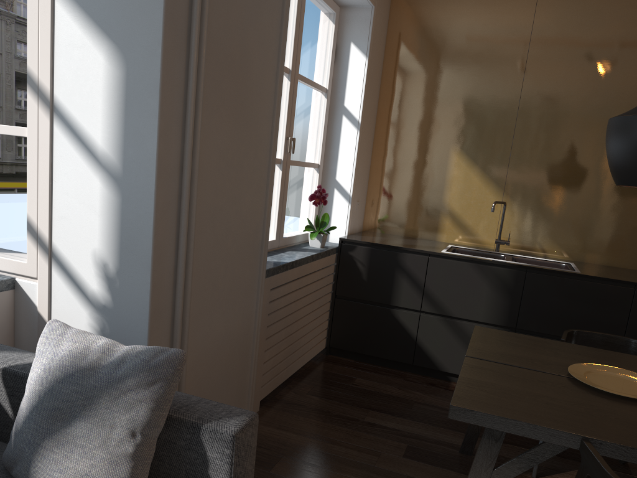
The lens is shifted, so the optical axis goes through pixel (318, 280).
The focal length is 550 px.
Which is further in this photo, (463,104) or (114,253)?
(463,104)

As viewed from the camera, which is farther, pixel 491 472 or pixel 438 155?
pixel 438 155

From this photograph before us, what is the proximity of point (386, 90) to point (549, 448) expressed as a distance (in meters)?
3.32

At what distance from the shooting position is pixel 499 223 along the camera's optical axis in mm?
4212

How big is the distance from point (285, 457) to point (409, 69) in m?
3.09

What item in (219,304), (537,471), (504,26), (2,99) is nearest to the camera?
(219,304)

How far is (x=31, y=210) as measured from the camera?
6.78 ft

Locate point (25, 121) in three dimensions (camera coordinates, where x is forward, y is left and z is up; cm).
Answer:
(4809, 2564, 1392)

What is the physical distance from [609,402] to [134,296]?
170cm

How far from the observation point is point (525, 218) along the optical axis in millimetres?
4144

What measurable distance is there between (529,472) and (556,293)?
1.25 meters

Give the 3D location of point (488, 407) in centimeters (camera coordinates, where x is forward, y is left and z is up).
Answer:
(173, -54, -40)

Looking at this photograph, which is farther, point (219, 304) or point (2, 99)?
point (2, 99)

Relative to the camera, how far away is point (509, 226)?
419cm

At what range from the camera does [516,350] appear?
2.39 metres

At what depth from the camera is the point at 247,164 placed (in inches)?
97.4

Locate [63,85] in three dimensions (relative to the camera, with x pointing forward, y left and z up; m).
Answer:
(1.94, 0.90, 0.69)

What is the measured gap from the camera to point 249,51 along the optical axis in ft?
7.61

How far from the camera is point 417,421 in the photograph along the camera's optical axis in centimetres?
316

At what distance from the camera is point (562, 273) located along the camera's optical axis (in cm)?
346

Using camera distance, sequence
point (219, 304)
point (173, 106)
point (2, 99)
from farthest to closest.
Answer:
point (2, 99)
point (219, 304)
point (173, 106)

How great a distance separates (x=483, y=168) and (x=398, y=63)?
1055 mm

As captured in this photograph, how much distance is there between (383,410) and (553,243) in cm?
192
